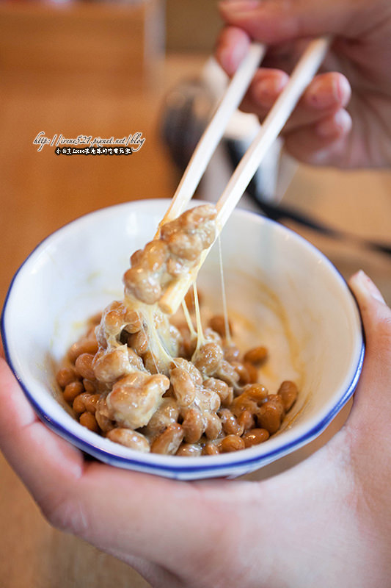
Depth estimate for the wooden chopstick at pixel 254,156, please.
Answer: It's about 262 millimeters away.
